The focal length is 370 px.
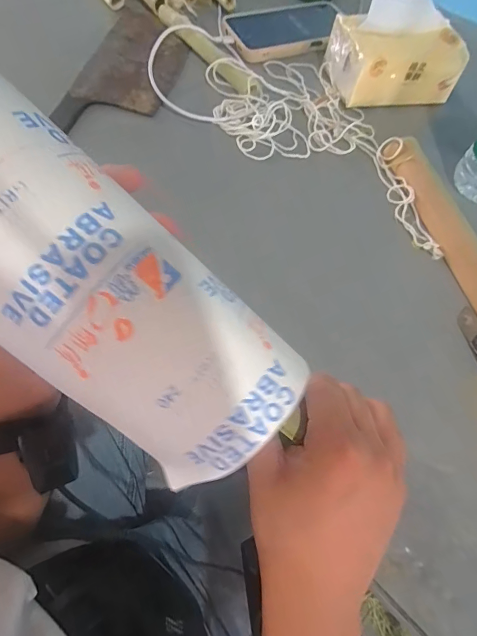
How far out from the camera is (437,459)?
257 mm

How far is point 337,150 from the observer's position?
40.7cm

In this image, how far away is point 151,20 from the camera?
48.1 cm

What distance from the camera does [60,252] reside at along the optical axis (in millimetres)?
145

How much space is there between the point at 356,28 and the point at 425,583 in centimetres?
49.8

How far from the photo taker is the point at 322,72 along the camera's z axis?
459mm

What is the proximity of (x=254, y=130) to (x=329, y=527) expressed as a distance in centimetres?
37.6

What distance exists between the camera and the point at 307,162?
0.589 metres

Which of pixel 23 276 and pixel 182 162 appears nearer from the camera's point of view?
pixel 23 276

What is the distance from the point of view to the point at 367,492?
18.2cm

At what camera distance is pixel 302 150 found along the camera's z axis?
15.52 inches

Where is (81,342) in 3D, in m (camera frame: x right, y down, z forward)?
(-0.065, 0.010, 0.150)

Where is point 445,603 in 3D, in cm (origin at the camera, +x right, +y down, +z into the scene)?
(12.4, 17.3, 21.4)

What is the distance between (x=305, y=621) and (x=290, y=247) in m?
0.586

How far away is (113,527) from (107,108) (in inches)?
18.50

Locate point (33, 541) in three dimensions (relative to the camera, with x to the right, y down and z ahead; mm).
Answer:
(-224, 244, 381)

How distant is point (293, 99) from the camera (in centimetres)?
43.9

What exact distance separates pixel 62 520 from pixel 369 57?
59.5cm

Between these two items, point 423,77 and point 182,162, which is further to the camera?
point 182,162

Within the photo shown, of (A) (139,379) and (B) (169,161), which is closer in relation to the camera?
(A) (139,379)

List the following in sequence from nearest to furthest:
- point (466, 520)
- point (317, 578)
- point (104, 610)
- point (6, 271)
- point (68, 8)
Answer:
point (6, 271) → point (317, 578) → point (466, 520) → point (104, 610) → point (68, 8)

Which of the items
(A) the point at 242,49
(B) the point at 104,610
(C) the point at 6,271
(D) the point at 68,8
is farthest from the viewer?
(D) the point at 68,8

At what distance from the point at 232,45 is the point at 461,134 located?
11.70 inches
